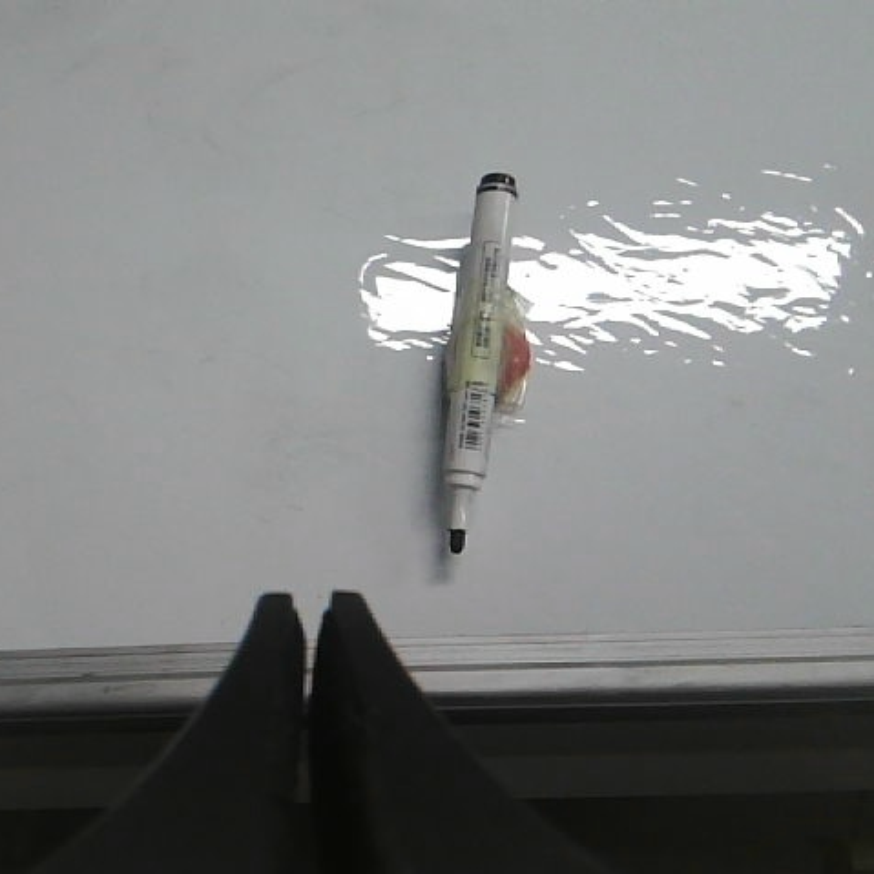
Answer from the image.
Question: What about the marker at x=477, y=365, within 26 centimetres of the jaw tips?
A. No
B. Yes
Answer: B

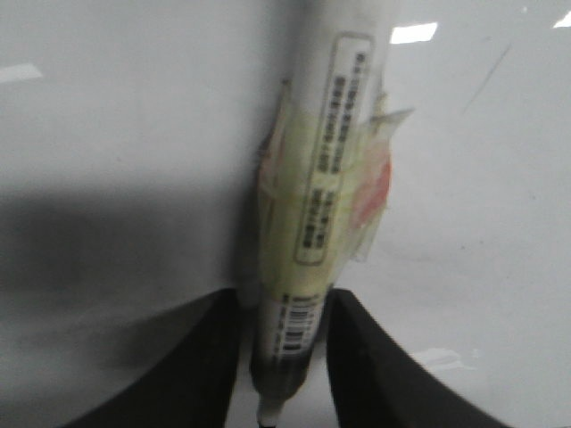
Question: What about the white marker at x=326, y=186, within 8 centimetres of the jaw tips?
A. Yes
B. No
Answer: A

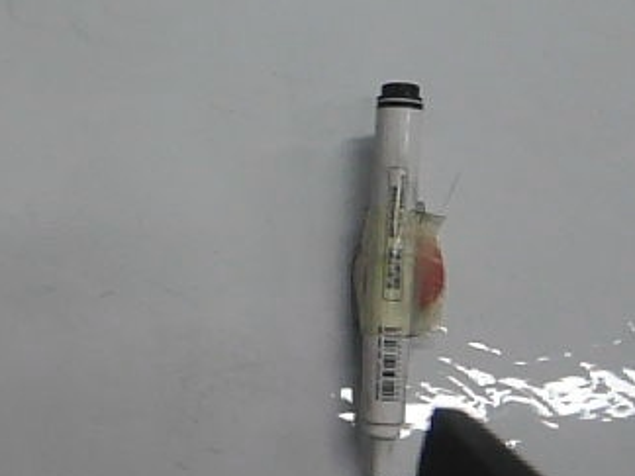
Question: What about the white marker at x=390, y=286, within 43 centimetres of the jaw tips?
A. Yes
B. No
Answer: A

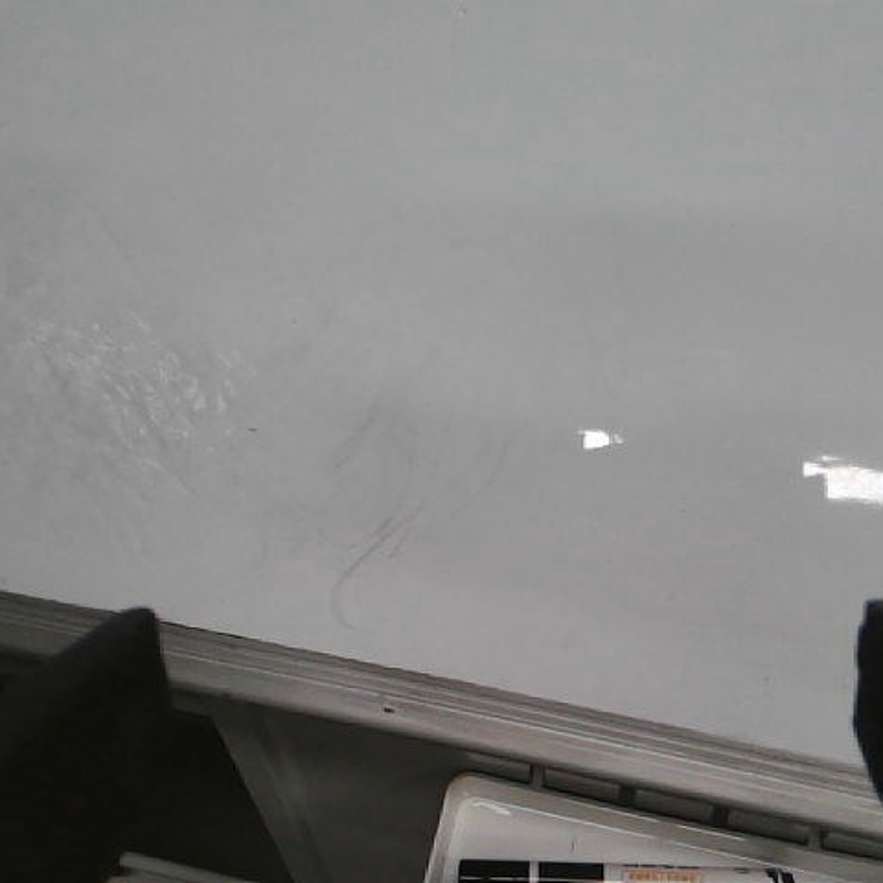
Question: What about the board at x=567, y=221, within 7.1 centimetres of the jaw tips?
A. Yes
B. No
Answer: B

